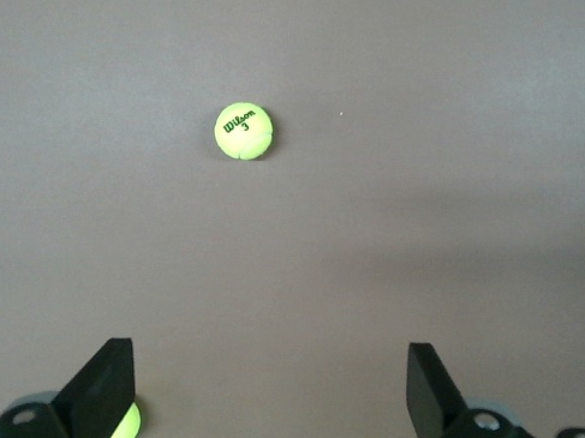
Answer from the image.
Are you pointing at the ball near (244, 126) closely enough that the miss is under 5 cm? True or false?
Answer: False.
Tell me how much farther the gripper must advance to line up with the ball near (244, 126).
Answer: Something like 383 mm.
